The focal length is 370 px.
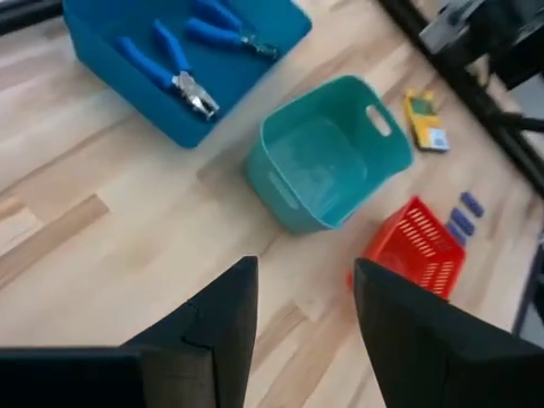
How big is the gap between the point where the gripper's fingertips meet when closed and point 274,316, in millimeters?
302

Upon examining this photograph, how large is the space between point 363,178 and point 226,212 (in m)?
0.209

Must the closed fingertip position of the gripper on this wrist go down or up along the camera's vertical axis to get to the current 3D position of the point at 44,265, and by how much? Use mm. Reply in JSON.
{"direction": "down", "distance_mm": 33}

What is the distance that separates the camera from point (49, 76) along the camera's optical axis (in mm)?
366

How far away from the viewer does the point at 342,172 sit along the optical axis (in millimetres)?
495

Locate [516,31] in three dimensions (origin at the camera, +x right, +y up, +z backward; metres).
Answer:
(0.399, 0.283, -0.595)

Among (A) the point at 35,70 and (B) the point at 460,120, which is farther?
(B) the point at 460,120

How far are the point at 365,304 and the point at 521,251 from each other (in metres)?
0.664

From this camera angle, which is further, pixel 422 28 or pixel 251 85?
pixel 422 28

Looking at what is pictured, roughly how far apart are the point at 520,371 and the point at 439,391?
2.1 centimetres

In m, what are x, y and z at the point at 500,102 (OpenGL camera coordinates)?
(0.459, 0.204, -0.732)

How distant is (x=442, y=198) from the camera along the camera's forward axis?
57.3 cm

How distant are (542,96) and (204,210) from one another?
2.969 ft

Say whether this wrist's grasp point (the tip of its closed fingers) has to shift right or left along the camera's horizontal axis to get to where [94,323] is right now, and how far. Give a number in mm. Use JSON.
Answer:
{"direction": "left", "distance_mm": 165}

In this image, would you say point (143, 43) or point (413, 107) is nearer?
point (143, 43)

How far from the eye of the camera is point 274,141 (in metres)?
0.456

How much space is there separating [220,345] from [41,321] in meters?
0.311

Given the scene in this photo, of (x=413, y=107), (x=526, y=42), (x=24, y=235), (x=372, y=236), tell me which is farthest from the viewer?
(x=526, y=42)

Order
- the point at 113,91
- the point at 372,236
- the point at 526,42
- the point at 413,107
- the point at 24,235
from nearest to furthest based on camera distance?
the point at 24,235
the point at 113,91
the point at 372,236
the point at 413,107
the point at 526,42

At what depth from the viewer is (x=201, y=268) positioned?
375 mm

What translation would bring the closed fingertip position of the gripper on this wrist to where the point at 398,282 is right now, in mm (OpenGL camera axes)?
(19, 2, 24)

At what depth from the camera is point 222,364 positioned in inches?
2.51

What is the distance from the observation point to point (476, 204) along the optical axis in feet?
1.975

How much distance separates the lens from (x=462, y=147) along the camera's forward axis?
637 mm

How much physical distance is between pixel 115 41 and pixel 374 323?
1.395ft

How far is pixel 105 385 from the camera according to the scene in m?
0.036

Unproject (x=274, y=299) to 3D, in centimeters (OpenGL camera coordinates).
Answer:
(0.3, -10.5, -39.9)
